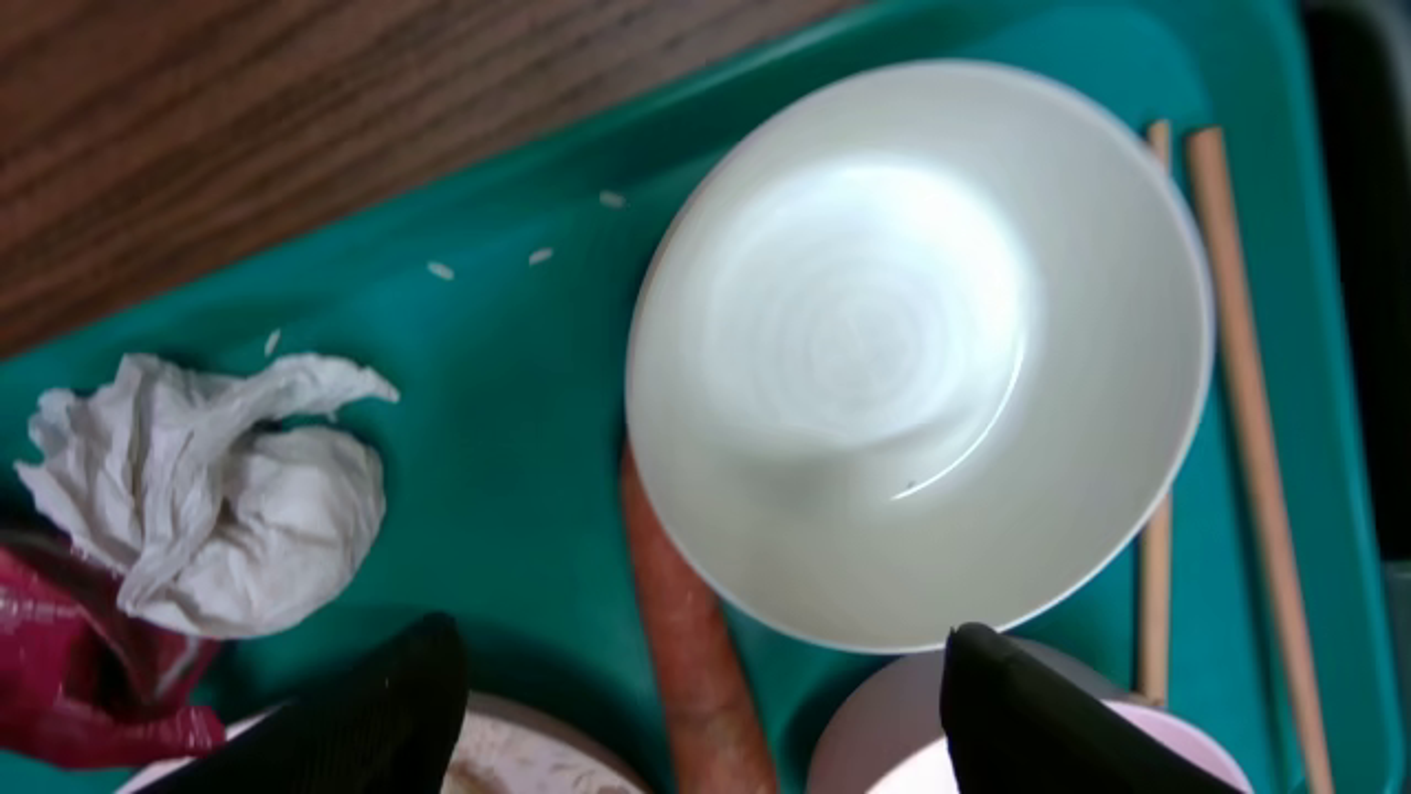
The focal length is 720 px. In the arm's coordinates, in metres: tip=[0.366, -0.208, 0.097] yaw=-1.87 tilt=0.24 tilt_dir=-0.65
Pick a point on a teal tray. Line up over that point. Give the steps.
Teal tray: at (497, 342)
Going straight down, the gripper lands at: (682, 505)
Error right in the picture ≈ -0.045 m
Error up in the picture ≈ 0.027 m
Picture right, in the arm's axes = (cos(yaw), sin(yaw)) = (cos(-1.87), sin(-1.87)) = (-0.295, -0.956)
Picture up, in the arm's axes = (-sin(yaw), cos(yaw)) = (0.956, -0.295)
Move = error right × picture right + error up × picture up = -0.045 × (-0.295, -0.956) + 0.027 × (0.956, -0.295) = (0.039, 0.035) m
Goal = tip + move = (0.366, -0.208) + (0.039, 0.035) = (0.405, -0.173) m
Length of the move = √(0.039² + 0.035²) = 0.052 m
Lined up to begin with (within 0.02 m)? 0.052 ≥ 0.02, so no
